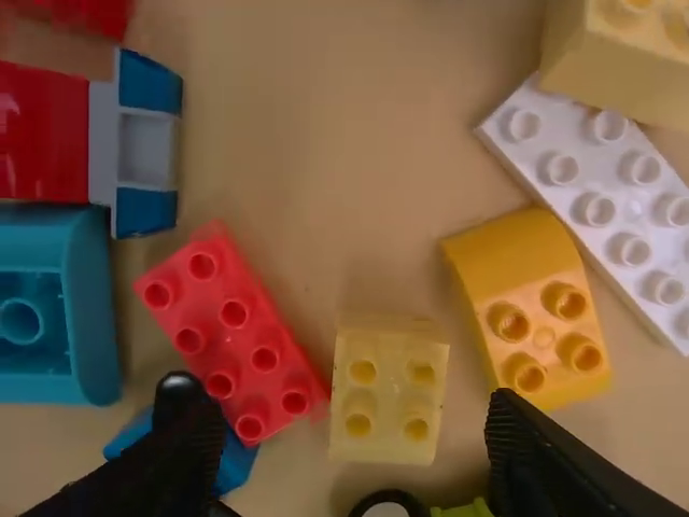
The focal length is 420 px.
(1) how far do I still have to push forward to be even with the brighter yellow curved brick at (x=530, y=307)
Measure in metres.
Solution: 0.030 m
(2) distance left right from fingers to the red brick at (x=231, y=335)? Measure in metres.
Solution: Left: 0.037 m
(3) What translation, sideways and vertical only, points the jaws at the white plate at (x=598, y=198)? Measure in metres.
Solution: Right: 0.070 m / up: 0.036 m
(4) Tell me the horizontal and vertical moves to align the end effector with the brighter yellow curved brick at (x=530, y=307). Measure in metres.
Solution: Right: 0.049 m / up: 0.009 m
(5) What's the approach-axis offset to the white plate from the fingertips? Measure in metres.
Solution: 0.046 m
